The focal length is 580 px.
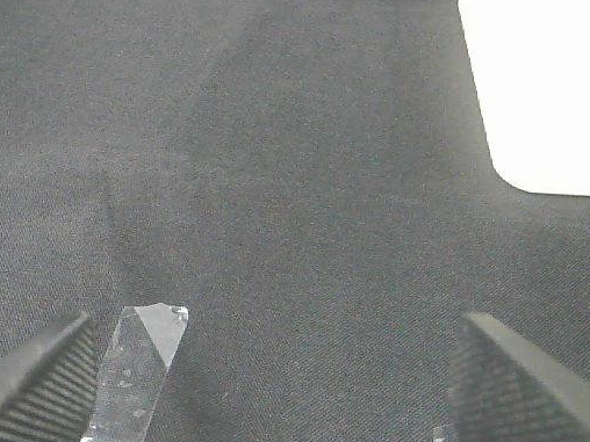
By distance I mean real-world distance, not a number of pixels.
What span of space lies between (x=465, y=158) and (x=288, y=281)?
7.21 inches

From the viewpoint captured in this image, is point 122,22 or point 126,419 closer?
point 126,419

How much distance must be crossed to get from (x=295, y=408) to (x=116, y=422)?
99mm

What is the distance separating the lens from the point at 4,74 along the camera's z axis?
50.8 cm

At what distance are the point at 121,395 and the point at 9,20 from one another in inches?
16.42

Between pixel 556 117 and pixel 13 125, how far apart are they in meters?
0.413

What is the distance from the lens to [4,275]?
37.6 centimetres

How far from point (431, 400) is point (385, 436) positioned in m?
0.035

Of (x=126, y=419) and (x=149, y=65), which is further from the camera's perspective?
(x=149, y=65)

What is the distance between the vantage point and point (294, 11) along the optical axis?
0.589 meters

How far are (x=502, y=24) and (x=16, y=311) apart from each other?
0.384 meters

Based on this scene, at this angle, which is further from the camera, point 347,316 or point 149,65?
point 149,65

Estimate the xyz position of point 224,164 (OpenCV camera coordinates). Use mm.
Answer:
(-55, -44, 449)

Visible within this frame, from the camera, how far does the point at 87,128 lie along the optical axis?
46.7 centimetres

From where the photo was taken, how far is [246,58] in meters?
0.534

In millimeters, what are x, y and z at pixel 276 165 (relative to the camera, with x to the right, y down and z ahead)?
(-14, -44, 451)

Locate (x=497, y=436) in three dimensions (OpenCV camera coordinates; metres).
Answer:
(0.035, 0.038, 0.105)

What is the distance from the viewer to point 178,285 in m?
0.379

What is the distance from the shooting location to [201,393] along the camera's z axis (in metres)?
0.336

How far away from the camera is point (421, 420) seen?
0.331 meters

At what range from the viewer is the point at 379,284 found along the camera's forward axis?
386 mm
